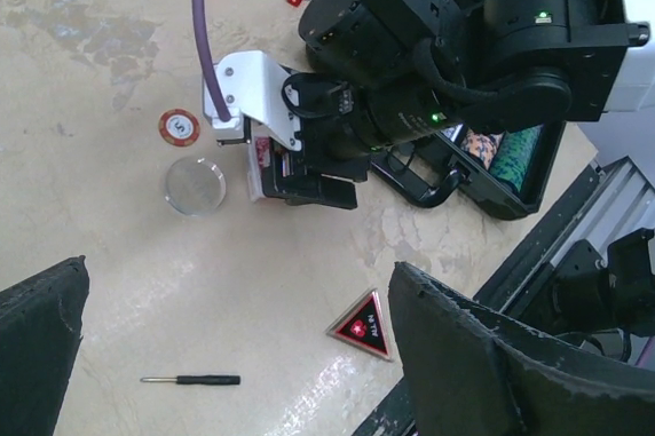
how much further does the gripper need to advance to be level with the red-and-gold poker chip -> 28.9 cm
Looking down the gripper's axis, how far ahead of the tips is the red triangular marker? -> 13.0 cm
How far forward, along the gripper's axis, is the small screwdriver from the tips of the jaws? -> 6.8 cm
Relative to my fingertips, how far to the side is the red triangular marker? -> right 9.4 cm
